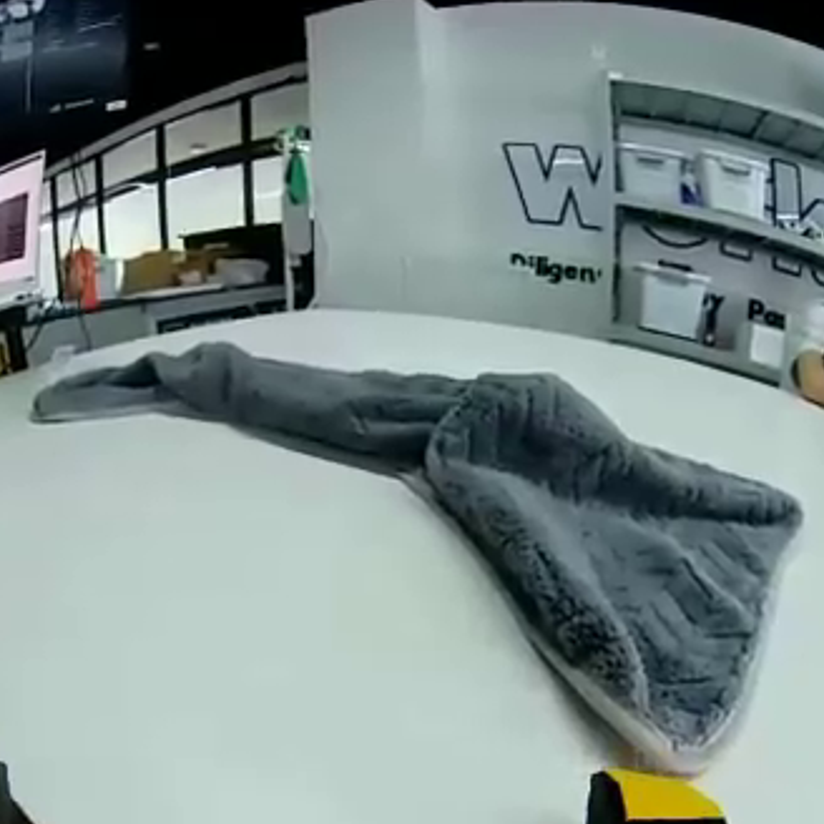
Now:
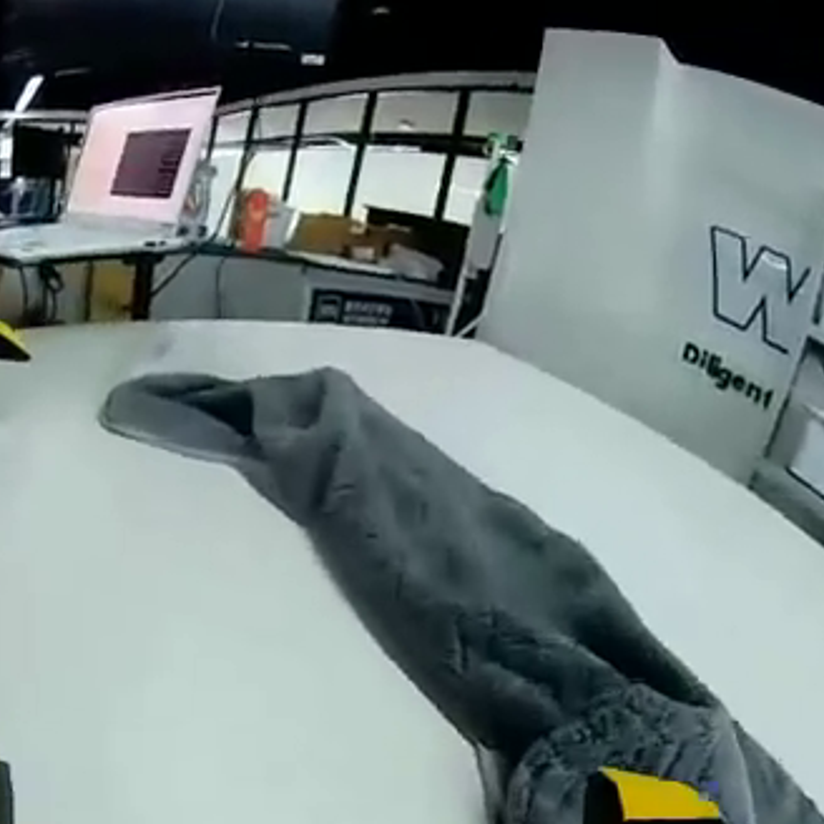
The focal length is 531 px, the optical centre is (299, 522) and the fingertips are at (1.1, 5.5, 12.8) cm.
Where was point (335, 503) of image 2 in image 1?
[240, 391]
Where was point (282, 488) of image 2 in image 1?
[196, 406]
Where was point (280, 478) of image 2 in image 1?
[192, 401]
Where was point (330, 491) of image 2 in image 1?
[233, 386]
